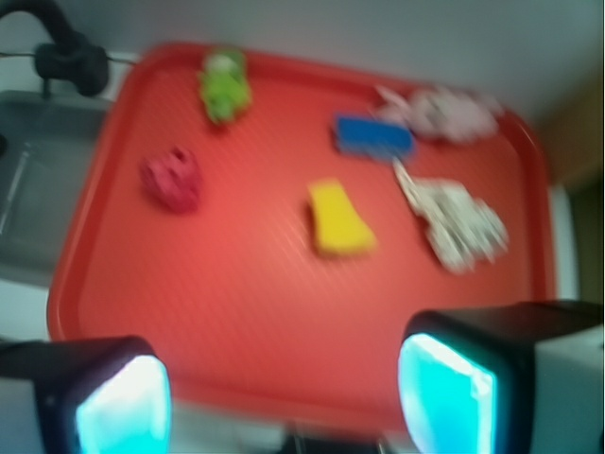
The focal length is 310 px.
Query: Quick check: the green plush toy seen at <225, 95> wider than 90 mm? Return a boolean.
Result: false
Query: depth from camera for the green plush toy seen at <225, 95>
Result: 256 mm
